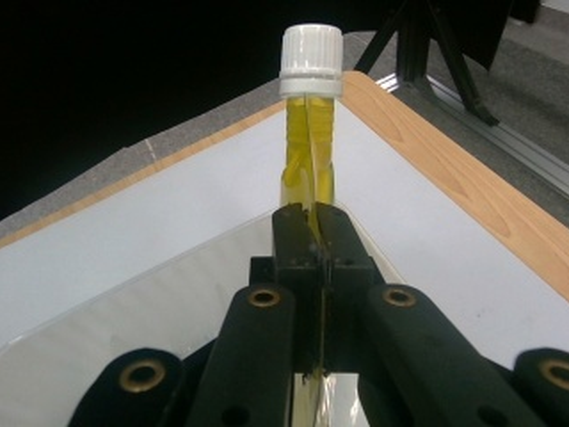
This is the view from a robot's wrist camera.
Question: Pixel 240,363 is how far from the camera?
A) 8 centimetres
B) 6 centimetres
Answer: B) 6 centimetres

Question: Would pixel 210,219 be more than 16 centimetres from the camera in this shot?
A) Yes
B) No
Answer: A) Yes

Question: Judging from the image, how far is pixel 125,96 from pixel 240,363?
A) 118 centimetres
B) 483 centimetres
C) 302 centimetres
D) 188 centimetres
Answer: A) 118 centimetres

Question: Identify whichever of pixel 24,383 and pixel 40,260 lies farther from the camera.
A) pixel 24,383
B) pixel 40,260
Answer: B) pixel 40,260

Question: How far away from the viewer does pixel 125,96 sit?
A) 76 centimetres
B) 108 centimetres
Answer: B) 108 centimetres

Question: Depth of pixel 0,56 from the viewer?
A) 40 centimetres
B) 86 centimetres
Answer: B) 86 centimetres

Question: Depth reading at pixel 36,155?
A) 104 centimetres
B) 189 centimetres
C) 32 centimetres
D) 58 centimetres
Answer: A) 104 centimetres

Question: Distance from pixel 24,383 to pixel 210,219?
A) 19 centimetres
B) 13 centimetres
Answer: A) 19 centimetres

